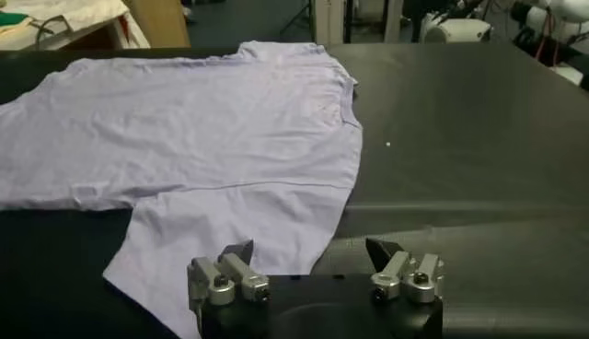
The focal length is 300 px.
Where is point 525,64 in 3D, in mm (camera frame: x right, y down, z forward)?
(397, -188, 518)

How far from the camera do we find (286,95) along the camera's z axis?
1.545 feet

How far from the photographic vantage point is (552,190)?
0.297 metres

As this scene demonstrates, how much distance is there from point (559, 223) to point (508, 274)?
84 mm

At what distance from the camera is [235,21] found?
12.296 feet

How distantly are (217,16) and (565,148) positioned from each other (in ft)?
14.329

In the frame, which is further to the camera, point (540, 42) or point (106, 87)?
point (540, 42)

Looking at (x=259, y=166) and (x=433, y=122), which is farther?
(x=433, y=122)

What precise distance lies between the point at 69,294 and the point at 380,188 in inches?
11.33

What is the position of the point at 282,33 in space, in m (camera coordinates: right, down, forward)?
(-0.146, -1.532, 3.299)

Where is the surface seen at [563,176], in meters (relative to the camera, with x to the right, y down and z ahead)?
(0.277, 0.002, 0.311)

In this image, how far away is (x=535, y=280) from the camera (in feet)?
0.750

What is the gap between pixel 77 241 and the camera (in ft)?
0.909

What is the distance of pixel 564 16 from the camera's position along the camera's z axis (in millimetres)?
1325

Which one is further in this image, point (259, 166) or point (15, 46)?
point (15, 46)

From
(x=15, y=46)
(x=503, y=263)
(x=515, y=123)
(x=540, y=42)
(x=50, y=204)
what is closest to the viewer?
(x=503, y=263)

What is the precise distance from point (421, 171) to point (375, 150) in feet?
0.191

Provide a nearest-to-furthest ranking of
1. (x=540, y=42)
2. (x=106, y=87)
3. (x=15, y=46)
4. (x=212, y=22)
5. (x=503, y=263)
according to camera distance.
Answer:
1. (x=503, y=263)
2. (x=106, y=87)
3. (x=15, y=46)
4. (x=540, y=42)
5. (x=212, y=22)

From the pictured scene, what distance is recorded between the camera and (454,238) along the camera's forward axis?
26.1 centimetres

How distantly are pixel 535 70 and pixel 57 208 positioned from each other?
0.702 metres

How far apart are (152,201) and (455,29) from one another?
2.804 m

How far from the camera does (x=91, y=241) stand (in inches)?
10.87

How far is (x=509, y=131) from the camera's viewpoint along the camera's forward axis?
0.376m
